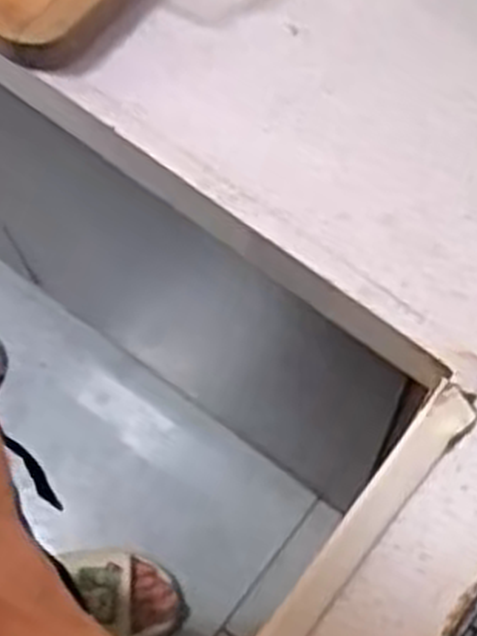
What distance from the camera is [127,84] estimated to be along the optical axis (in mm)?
591

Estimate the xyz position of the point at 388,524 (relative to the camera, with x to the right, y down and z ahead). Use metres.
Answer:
(0.071, 0.097, 0.505)

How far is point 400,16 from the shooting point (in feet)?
1.974

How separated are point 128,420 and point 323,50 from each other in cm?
82.0

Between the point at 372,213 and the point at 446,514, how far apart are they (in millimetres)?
159

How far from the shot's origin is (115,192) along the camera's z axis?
938mm

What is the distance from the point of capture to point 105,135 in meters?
0.588

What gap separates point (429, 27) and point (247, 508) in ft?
2.587

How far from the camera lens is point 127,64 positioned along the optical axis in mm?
593

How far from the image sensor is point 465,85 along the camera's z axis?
22.85 inches

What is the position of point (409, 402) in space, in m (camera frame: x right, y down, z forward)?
(0.092, 0.045, 0.574)

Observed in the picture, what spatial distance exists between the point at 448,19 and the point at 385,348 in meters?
0.192

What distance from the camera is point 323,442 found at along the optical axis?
3.334 ft

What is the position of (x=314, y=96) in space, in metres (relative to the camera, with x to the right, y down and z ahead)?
(0.041, -0.119, 0.585)

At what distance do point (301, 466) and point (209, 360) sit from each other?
15.3cm

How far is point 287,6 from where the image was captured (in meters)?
0.601

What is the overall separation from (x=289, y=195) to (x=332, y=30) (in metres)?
0.104

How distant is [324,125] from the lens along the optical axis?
58.0 centimetres
